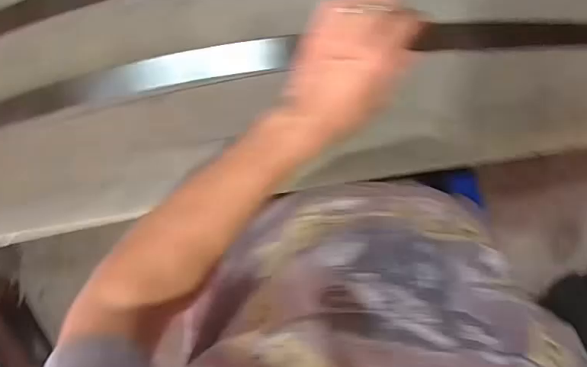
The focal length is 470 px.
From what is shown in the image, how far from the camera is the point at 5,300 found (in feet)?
5.076

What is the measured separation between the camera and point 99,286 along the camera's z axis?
32.9 cm

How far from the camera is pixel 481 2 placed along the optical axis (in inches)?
15.68

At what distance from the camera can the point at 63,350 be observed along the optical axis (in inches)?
11.80

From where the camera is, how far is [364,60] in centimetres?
36.7

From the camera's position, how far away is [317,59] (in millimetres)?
384

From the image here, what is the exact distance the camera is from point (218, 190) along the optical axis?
1.251ft

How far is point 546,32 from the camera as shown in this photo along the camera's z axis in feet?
1.349

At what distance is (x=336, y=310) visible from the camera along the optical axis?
222 millimetres

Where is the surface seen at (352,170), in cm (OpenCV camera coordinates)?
(6.4, -1.4, 50.0)
